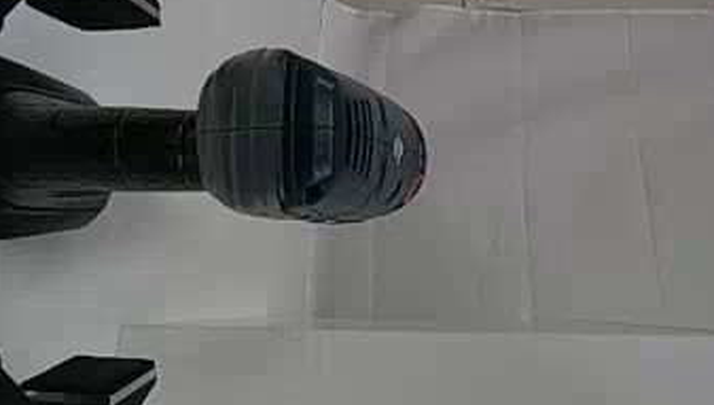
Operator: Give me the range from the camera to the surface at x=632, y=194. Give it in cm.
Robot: About 84.5 cm.
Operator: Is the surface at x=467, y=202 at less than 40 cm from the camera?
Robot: No.
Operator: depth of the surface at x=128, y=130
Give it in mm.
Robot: About 150 mm.
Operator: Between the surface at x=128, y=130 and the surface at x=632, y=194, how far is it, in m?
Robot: About 0.917 m.
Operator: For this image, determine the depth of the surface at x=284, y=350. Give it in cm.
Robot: About 26.6 cm.
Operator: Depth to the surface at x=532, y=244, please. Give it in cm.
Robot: About 83.9 cm.
